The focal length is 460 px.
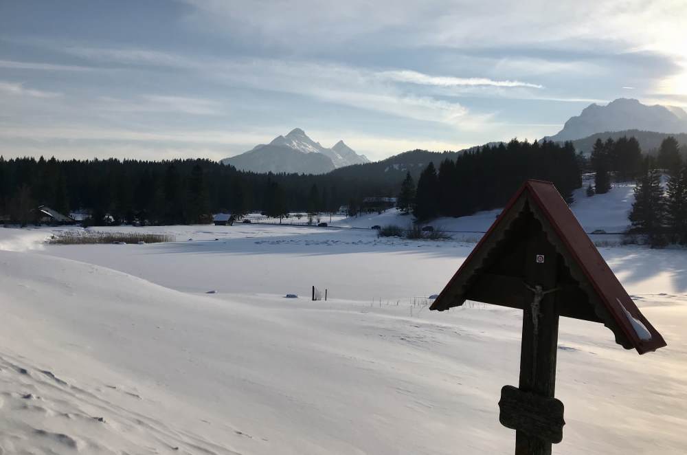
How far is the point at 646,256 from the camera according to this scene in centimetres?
4766

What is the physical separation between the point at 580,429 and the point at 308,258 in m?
33.9

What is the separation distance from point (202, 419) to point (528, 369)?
14.6 ft

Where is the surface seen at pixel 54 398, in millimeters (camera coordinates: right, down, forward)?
(-3623, 2150, 5770)

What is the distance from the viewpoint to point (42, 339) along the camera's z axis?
877 centimetres

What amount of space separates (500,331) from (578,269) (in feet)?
38.3

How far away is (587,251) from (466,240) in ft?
209

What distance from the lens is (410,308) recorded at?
17906mm

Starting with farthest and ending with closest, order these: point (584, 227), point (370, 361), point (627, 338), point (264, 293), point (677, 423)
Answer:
point (584, 227) → point (264, 293) → point (370, 361) → point (677, 423) → point (627, 338)

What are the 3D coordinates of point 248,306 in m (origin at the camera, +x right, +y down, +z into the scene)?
(-3.39, 2.81, 16.41)

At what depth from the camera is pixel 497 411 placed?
788cm

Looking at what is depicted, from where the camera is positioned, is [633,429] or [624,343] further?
[633,429]

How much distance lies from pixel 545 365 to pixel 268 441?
12.3 feet

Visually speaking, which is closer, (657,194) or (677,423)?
(677,423)

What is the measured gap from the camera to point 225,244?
2160 inches

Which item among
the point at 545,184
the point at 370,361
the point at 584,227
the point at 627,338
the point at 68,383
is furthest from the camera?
the point at 584,227

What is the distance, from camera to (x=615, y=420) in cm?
792

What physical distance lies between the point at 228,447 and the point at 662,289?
30.8m

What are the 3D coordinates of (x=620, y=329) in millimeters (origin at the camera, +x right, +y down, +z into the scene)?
(2090, 771, 3477)

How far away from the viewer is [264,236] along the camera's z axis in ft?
224

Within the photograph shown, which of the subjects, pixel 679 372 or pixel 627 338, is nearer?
pixel 627 338

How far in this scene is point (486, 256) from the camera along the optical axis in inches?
162

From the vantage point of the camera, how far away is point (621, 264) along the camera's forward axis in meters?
40.2
